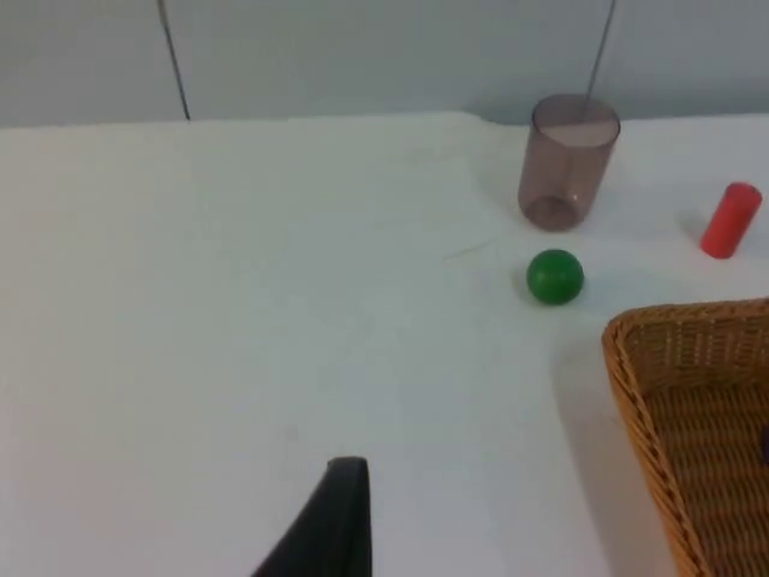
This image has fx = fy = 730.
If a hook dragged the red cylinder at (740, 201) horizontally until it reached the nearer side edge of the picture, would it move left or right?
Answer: Right.
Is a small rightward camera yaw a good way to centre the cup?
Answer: Yes.
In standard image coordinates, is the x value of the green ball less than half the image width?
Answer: No.
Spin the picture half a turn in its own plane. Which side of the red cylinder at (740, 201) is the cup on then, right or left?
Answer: Right.
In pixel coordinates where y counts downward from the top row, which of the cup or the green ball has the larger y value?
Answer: The green ball.
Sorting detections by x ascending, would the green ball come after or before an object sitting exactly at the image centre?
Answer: After.
